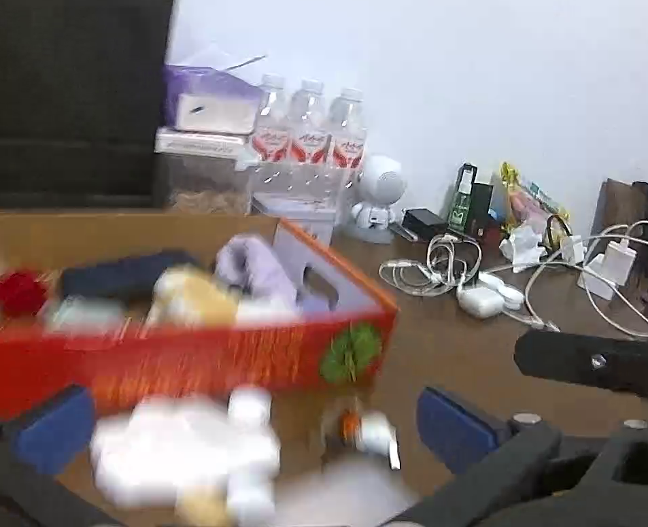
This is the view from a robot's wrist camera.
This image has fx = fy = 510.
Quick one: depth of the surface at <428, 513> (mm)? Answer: 68 millimeters
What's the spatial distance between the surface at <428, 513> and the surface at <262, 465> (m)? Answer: 0.249 meters
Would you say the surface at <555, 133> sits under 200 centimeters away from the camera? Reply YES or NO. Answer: YES
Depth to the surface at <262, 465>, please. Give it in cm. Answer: 29.5 centimeters
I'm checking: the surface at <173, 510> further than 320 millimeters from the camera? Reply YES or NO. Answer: NO
